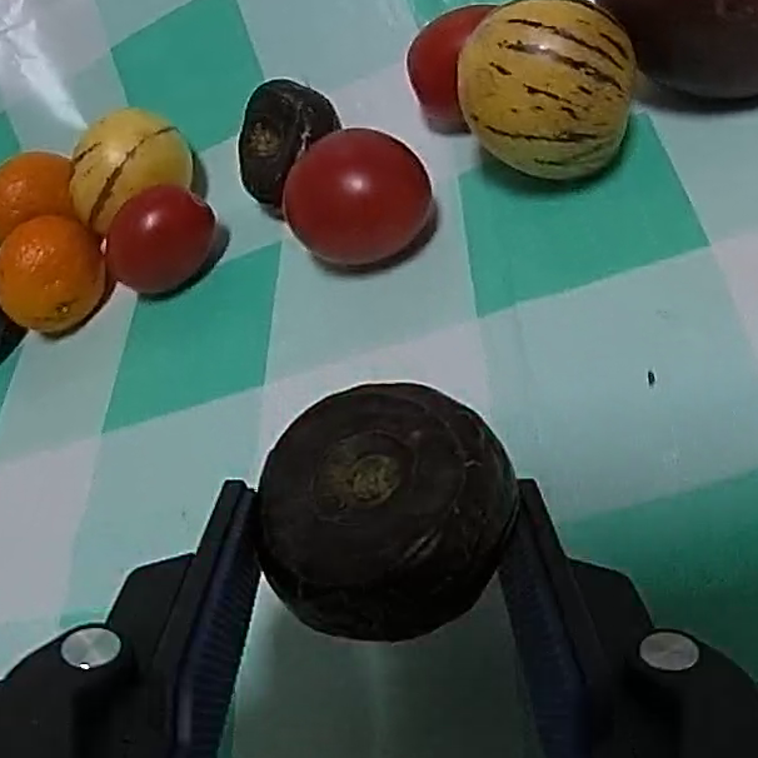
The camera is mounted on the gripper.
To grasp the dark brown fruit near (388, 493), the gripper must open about 1.4 in.
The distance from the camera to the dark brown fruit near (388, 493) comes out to 4.1 in.
